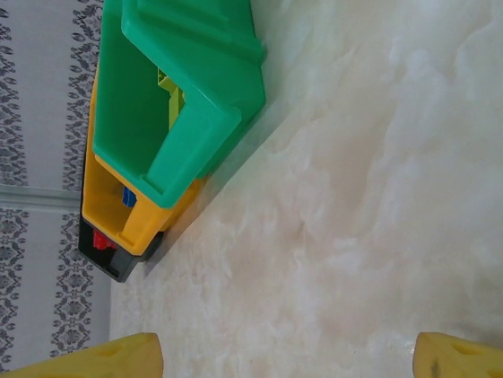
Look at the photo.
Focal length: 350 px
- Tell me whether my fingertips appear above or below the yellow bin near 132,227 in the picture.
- Below.
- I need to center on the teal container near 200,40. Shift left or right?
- Left.
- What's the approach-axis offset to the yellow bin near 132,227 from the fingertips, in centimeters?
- 21.6cm.
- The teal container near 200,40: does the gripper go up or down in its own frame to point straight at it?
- Up.
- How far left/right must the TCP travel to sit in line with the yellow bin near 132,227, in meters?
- Left 0.141m.
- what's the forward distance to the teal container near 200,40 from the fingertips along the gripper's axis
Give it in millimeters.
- 138mm.
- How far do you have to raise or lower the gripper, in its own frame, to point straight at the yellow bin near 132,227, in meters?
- Down 0.075m.
